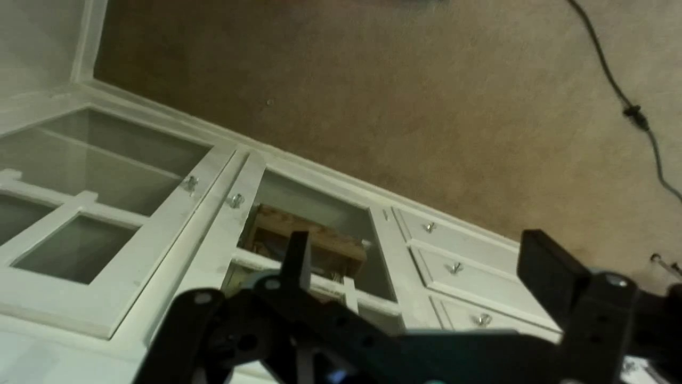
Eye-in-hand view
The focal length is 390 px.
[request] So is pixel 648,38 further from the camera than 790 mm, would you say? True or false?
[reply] True
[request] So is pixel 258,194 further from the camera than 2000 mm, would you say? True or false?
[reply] False
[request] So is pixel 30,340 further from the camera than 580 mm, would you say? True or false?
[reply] False
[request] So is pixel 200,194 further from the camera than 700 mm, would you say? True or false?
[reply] True
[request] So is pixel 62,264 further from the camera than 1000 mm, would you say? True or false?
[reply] False
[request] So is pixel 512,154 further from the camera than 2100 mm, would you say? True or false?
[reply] False
